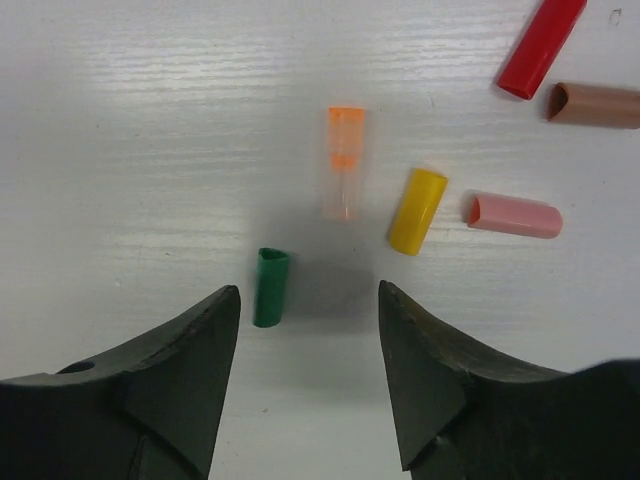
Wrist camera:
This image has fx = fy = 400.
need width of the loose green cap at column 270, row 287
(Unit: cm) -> I'd estimate 1.2 centimetres.
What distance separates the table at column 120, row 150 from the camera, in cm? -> Estimated at 14.5 centimetres.
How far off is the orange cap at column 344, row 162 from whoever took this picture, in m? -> Depth: 0.144 metres.
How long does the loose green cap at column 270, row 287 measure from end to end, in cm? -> Roughly 3.2 centimetres at its longest.
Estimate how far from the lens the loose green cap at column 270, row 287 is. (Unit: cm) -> It's about 15.5 centimetres away.
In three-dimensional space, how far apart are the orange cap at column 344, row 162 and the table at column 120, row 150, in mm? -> 83 millimetres
